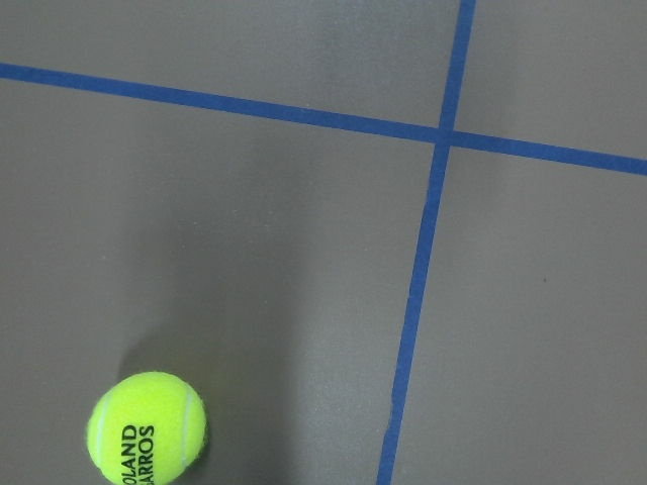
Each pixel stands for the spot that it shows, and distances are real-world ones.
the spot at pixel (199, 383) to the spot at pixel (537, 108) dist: 296mm
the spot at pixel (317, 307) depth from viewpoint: 321mm
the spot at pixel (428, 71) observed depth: 310mm
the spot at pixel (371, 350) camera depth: 322mm
